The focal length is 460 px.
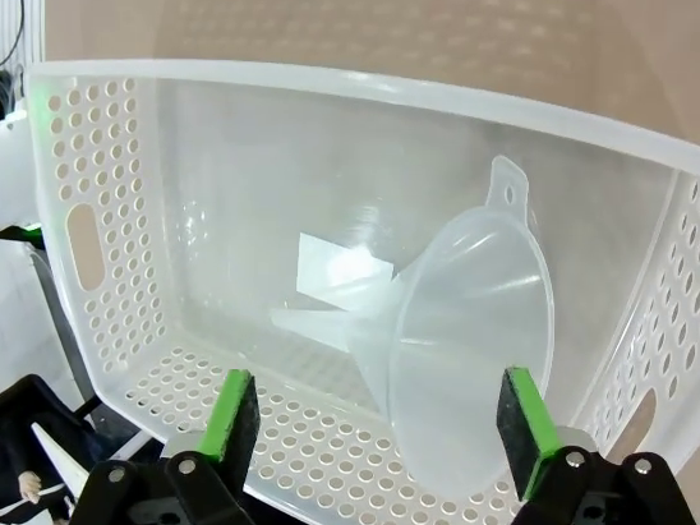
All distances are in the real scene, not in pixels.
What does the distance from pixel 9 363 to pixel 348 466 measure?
289.1cm

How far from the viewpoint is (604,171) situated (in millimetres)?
153

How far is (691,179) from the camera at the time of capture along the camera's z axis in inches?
5.33

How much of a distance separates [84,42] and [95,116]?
0.104 metres

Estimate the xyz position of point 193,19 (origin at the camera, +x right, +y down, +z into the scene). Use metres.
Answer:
(-0.081, -0.124, 0.206)

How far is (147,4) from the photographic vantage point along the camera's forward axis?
21.4 cm

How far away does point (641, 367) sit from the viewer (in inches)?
6.12

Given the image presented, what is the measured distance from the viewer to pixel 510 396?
125 millimetres

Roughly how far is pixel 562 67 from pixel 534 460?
13.1 centimetres

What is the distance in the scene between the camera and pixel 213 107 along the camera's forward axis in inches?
8.76

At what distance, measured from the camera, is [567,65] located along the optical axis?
0.471 ft

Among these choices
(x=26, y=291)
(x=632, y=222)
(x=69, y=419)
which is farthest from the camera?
(x=26, y=291)

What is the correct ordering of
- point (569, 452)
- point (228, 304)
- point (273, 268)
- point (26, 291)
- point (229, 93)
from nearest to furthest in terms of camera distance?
point (569, 452), point (229, 93), point (273, 268), point (228, 304), point (26, 291)

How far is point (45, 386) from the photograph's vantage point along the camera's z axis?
5.525 ft

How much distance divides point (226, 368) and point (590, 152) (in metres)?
0.246

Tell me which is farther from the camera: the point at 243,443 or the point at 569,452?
the point at 243,443

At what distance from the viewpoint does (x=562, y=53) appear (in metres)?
0.143

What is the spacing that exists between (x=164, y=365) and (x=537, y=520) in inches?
10.38

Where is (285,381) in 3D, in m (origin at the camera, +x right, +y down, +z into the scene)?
(-0.041, 0.076, 0.286)

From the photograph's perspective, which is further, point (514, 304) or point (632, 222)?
point (514, 304)

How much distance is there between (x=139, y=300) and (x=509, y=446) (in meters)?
0.228

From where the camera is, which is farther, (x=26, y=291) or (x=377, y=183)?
(x=26, y=291)

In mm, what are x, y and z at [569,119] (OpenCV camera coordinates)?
(47, -31, 89)
